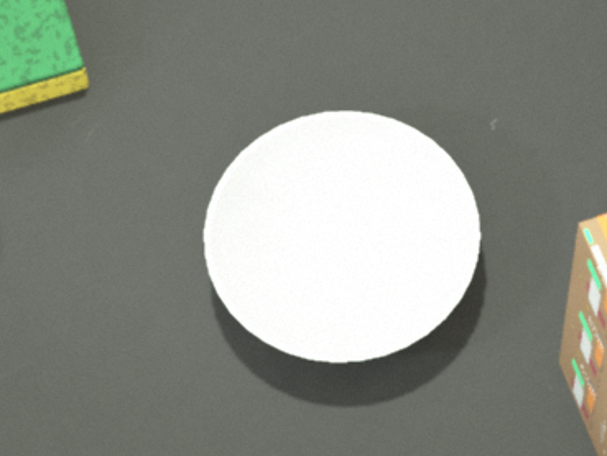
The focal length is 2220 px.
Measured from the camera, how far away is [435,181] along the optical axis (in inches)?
47.22

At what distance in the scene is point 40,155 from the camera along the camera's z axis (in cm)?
124.3

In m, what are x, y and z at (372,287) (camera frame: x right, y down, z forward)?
(0.037, 0.032, 1.193)

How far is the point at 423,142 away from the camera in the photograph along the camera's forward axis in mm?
1195

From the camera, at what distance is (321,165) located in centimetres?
121.7

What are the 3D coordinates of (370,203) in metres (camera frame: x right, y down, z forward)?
(0.037, -0.013, 1.215)

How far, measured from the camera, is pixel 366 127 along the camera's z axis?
1.206 m

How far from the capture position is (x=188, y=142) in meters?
1.241

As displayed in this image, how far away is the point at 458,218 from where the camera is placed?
118.7 centimetres

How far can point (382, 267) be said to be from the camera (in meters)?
1.198

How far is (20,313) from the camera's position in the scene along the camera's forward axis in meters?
1.202

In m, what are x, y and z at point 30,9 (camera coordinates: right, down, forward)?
(-0.154, -0.123, 1.252)
